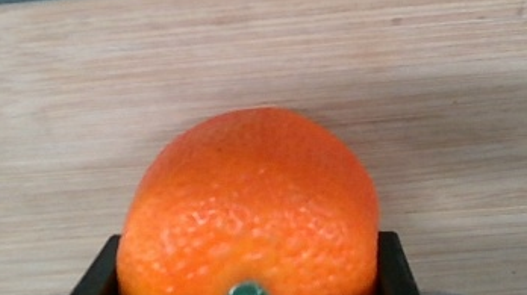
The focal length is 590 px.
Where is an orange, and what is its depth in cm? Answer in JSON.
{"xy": [246, 260], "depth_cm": 12.0}
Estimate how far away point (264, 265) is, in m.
0.120
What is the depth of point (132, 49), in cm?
17.2
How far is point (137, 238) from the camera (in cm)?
12.8
